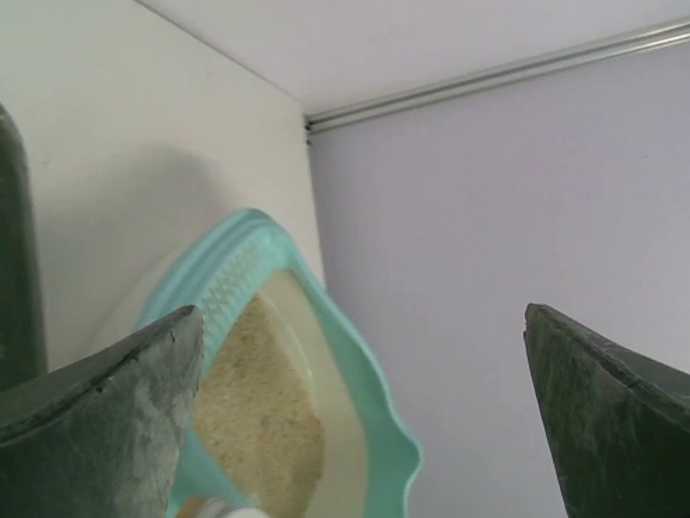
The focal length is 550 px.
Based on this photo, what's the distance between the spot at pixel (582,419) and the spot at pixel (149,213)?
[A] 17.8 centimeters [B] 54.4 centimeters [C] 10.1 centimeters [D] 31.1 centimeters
[B]
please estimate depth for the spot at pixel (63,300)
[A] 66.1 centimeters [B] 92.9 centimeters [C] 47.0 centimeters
[C]
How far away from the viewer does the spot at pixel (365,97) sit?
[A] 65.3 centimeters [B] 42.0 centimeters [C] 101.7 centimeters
[C]
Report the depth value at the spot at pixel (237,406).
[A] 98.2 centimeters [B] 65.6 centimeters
[B]
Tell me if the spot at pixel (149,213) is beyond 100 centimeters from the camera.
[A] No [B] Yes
[A]
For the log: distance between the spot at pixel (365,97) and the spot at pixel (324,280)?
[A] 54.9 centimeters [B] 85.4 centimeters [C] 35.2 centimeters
[C]
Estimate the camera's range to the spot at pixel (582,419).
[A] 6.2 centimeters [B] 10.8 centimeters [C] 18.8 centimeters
[B]
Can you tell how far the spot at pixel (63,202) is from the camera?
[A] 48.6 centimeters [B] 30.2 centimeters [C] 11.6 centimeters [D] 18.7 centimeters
[A]
